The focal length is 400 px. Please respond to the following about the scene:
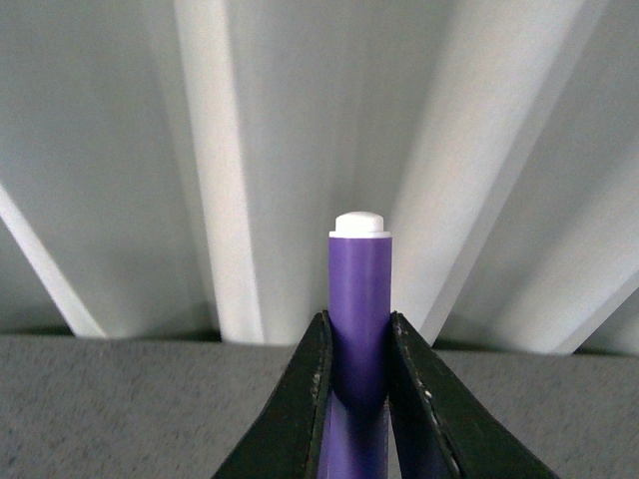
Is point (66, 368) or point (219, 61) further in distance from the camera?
point (66, 368)

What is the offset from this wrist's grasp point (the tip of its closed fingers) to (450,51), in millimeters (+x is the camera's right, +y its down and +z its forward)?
(60, -124, 107)

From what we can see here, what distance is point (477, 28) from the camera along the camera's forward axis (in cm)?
19.6

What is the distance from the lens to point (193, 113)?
211 mm

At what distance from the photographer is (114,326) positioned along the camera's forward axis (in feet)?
1.250

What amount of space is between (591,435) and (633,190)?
0.770 ft

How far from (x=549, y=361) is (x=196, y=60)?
1.476ft

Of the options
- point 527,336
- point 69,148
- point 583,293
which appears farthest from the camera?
point 527,336

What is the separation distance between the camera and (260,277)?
321 millimetres

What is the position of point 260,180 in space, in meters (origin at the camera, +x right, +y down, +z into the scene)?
(-0.039, -0.042, 0.259)

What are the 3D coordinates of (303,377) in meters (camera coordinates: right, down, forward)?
(-0.003, 0.025, 0.074)

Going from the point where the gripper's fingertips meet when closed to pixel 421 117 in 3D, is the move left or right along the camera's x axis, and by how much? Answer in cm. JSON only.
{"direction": "right", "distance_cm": 5.2}

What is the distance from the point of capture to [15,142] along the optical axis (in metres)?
0.241

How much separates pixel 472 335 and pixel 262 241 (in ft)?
0.899

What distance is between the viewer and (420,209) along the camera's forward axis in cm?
27.3

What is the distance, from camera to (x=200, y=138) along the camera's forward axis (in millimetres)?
224

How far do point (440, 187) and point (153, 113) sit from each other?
0.625ft

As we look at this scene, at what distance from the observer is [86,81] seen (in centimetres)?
24.3

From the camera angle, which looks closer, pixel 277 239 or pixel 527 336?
pixel 277 239

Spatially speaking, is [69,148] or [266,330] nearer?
[69,148]

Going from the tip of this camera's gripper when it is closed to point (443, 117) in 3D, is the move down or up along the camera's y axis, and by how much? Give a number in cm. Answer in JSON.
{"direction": "up", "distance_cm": 9.5}

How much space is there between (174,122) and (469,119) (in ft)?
0.586

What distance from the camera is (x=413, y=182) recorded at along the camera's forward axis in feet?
0.861

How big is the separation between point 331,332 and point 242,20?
6.57 inches

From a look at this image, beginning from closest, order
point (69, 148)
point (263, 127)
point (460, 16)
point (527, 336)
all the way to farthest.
point (460, 16), point (263, 127), point (69, 148), point (527, 336)

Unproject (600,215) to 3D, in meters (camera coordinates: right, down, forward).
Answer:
(0.218, -0.024, 0.306)

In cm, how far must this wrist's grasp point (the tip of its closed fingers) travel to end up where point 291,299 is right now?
26.8
